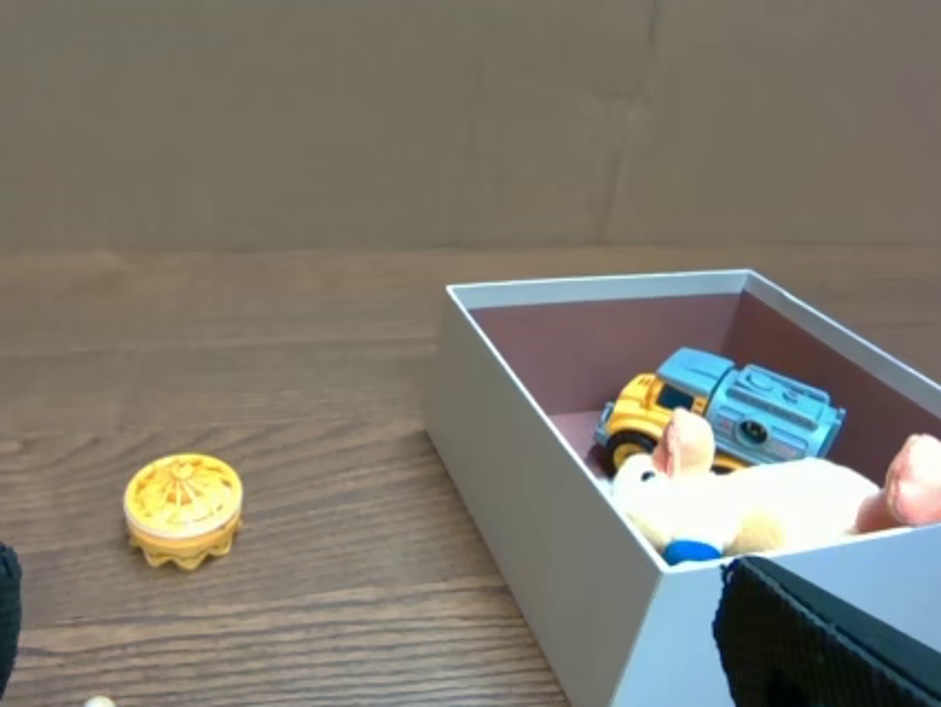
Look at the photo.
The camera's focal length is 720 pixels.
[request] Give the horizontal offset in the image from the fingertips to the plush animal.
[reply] Looks like 17.3 cm to the right.
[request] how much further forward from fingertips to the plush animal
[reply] Approx. 15.6 cm.
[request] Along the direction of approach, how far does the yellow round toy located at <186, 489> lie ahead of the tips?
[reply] 18.3 cm more.
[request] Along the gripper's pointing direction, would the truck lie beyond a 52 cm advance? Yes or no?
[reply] No.
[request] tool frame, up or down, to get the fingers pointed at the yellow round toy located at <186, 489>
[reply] Shift down.
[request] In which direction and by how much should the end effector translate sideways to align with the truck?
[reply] From here, 18.6 cm to the right.
